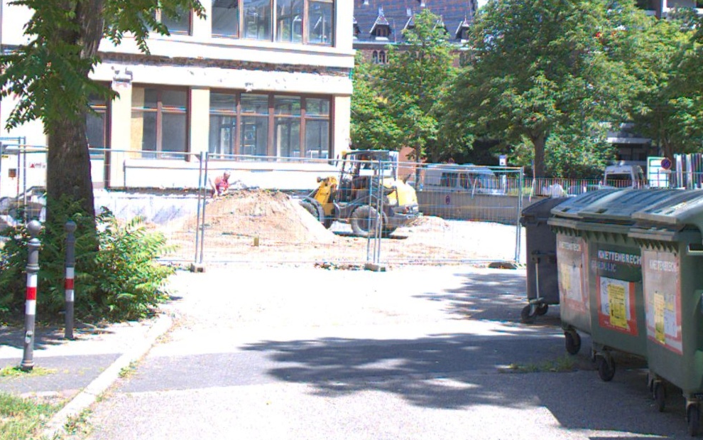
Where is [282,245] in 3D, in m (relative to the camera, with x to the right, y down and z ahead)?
(-1.64, 0.57, 27.16)

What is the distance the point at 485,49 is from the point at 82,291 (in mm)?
43238

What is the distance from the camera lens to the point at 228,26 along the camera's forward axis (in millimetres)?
50835

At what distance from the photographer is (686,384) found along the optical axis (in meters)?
7.37

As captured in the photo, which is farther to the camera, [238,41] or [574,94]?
[574,94]

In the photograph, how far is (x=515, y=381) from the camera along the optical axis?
9.07m

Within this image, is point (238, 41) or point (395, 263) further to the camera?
point (238, 41)

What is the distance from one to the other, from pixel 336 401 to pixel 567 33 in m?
45.7

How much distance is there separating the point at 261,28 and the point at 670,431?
45.6 meters

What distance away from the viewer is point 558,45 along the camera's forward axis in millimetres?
56683

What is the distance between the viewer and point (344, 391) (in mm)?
8428

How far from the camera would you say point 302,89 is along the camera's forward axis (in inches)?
1677

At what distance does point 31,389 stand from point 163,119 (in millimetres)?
36415

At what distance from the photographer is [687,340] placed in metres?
7.19

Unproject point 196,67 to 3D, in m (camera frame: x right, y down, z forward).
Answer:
(-5.53, -5.18, 40.53)

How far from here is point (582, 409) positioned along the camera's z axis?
796 centimetres

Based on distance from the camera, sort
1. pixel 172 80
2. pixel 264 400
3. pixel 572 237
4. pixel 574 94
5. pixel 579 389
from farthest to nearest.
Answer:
pixel 574 94 → pixel 172 80 → pixel 572 237 → pixel 579 389 → pixel 264 400

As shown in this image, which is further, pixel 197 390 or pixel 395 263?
pixel 395 263

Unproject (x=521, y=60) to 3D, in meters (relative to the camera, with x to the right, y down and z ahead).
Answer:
(8.16, -7.26, 54.85)

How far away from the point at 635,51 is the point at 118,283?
1752 inches

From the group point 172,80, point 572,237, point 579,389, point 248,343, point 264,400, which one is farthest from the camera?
point 172,80

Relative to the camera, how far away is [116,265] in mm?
12022

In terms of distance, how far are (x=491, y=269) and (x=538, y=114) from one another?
95.0 feet
